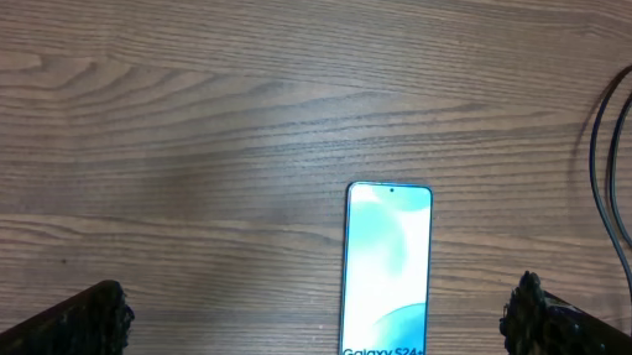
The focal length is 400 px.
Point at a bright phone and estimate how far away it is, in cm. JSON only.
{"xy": [390, 207], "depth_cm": 34.4}
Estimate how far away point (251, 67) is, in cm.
33.6
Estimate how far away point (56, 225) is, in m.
0.308
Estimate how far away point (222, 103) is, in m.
0.331
